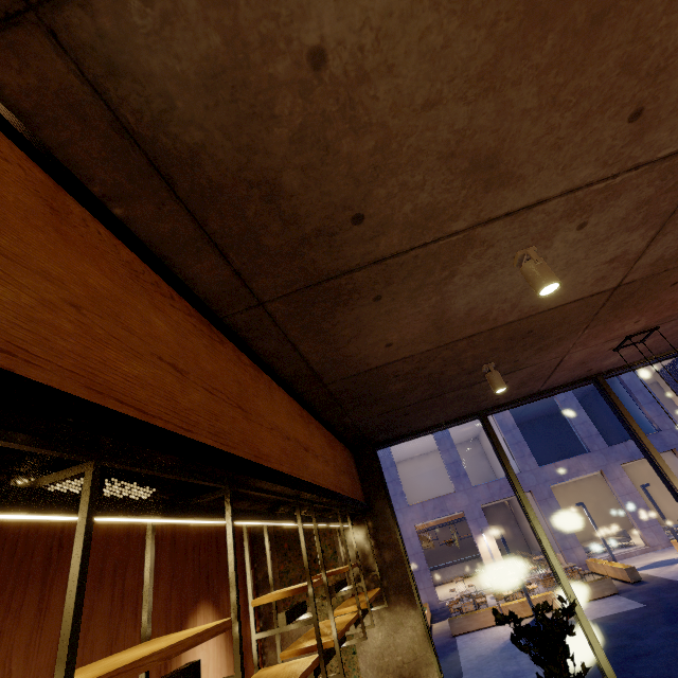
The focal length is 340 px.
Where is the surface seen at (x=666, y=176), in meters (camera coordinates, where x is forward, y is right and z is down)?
(2.16, 2.09, -1.04)

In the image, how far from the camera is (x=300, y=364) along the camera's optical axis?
9.98ft

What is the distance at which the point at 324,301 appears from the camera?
7.80 ft

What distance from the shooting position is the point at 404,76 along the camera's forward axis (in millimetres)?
1336

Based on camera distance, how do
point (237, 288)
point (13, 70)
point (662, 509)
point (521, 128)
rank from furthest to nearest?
point (662, 509)
point (237, 288)
point (521, 128)
point (13, 70)

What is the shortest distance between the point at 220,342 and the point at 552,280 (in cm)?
224

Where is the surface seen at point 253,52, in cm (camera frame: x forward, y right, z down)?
(116, -29, -98)

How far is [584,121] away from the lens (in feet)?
5.54

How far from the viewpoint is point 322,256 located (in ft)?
6.64

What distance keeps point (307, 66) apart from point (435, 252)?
132cm

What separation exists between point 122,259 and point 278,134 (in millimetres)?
890

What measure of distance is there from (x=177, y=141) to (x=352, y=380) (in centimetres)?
268

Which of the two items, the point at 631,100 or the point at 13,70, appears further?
the point at 631,100

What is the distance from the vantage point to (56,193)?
50.8 inches

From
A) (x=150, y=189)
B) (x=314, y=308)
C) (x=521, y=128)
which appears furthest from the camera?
(x=314, y=308)

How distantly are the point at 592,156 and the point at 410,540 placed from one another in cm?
2199

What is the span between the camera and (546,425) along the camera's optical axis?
91.7 ft

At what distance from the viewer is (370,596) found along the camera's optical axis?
14.1ft

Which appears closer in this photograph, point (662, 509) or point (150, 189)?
point (150, 189)

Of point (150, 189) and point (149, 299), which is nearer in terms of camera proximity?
point (150, 189)

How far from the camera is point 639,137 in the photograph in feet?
6.07

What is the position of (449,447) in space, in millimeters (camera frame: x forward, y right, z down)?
(21484, 7016, 6882)

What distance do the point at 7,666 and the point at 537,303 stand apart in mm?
4863
